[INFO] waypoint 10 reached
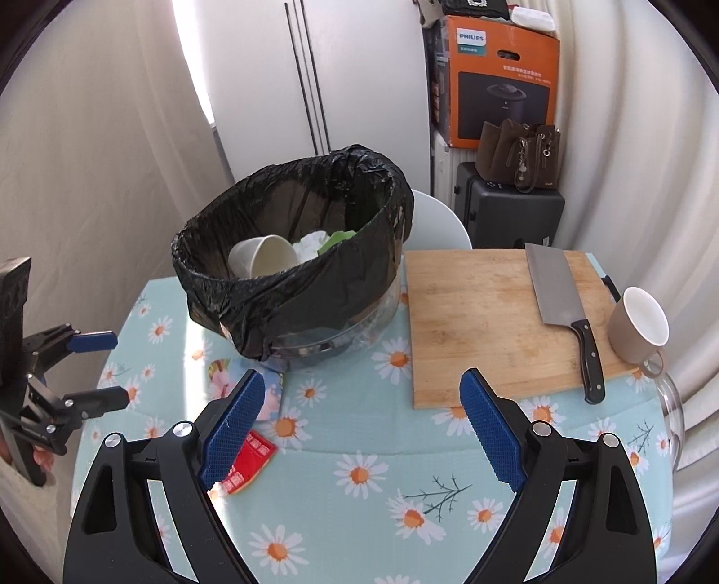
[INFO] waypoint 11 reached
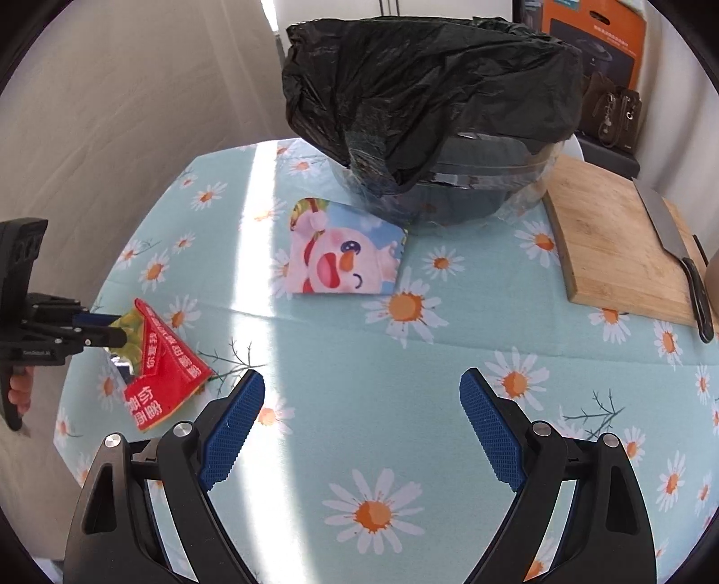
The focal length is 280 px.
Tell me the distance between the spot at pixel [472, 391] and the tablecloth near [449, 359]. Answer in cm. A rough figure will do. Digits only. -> 9
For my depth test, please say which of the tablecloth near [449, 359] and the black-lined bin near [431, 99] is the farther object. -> tablecloth
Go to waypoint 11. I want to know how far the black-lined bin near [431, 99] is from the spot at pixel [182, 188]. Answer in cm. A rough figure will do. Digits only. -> 44
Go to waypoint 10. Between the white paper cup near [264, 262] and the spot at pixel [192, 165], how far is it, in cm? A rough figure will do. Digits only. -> 100
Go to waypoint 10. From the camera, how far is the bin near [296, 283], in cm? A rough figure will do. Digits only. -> 19
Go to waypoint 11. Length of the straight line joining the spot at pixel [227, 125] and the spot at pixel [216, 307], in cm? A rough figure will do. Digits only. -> 84
